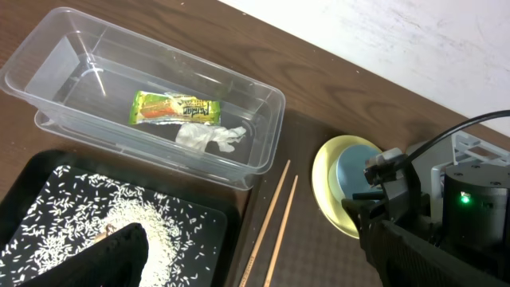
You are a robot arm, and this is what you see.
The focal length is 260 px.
How far is the fingertip position from the round yellow plate at 330,151? -> I'd put it at 0.398 meters.
In the left-right direction, how far is the light blue bowl at 346,178 from the fingers? -> Should be 0.145 meters right.
What's the lateral misalignment of the snack wrapper at 170,108 relative to the jaws? -> Best guess: 0.136 meters left.
Suppose you drive the end effector forward by 0.14 meters. Would you still come up short of the snack wrapper at 170,108? True or false? -> True
I need the approach-axis distance from the fingertips to the light blue bowl at 346,178. -> 0.281 meters along the approach axis.
